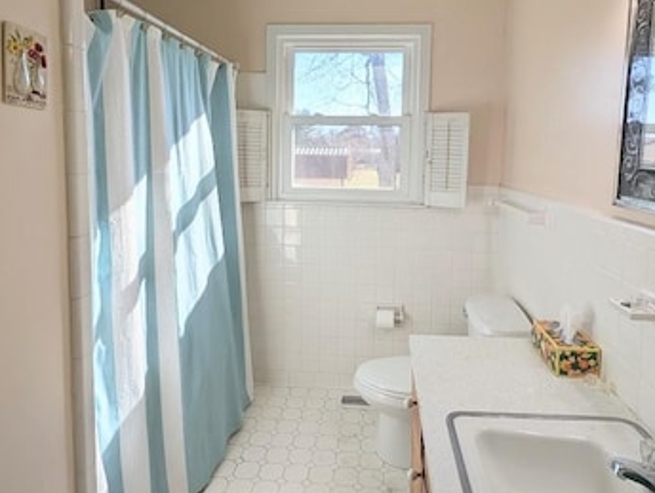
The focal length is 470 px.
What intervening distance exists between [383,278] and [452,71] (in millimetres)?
1138

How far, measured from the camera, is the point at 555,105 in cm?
161

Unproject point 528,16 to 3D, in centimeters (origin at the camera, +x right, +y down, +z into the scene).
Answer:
(87, -100, 189)

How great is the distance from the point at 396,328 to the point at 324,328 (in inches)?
15.3

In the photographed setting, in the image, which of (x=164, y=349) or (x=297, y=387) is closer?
(x=164, y=349)

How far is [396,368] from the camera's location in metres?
2.10

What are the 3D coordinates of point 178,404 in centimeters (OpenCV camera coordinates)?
(-54, 55, 182)

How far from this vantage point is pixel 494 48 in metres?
2.25

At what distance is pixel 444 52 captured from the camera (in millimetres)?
2282

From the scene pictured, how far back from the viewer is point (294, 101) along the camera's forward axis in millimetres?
2453

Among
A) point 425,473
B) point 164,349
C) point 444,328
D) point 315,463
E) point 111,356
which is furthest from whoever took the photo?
point 444,328

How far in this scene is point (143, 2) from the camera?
7.82 feet

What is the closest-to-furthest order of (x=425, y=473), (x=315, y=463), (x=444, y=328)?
(x=425, y=473) → (x=315, y=463) → (x=444, y=328)

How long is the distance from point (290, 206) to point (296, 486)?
1271mm

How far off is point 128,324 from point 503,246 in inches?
64.5

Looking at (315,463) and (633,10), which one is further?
(315,463)

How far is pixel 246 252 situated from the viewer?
259cm

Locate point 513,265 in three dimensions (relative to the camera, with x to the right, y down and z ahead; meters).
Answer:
(0.83, 0.07, 2.08)

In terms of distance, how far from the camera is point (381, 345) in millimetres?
2597

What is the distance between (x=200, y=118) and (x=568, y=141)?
1.41 metres

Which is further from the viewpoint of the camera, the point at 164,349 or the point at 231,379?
the point at 231,379

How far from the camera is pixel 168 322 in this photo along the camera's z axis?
175 cm

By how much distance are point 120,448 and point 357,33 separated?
2.01m
